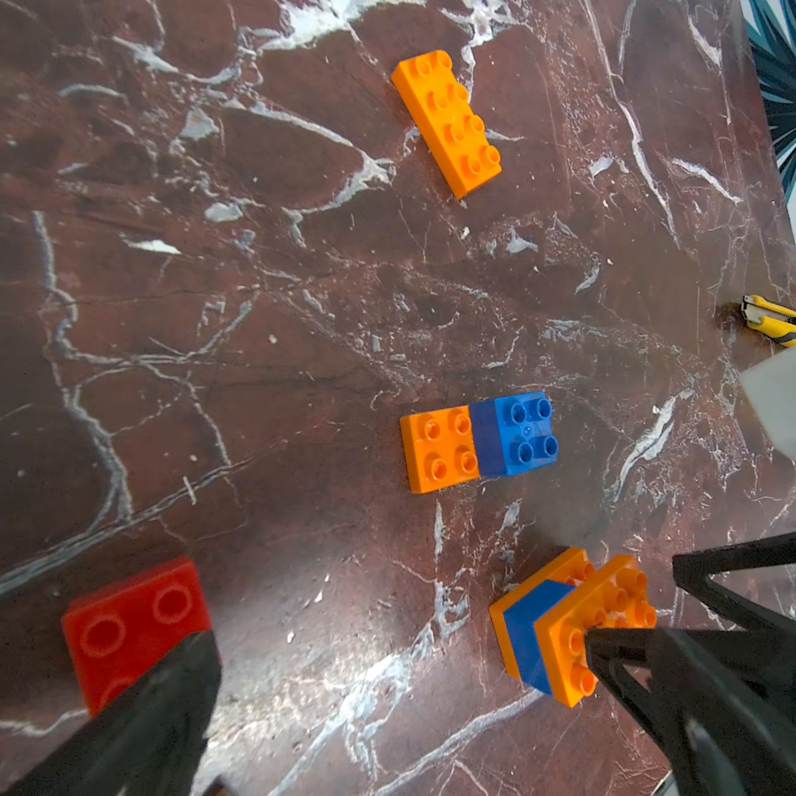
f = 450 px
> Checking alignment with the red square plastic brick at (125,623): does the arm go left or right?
left
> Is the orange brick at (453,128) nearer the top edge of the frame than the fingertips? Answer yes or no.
yes
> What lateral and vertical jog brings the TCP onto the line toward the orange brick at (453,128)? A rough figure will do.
right 1 cm, up 10 cm
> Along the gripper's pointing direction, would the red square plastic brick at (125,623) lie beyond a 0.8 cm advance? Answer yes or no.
yes
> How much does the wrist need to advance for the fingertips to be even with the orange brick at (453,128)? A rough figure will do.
19 cm
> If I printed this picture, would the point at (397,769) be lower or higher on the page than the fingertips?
lower
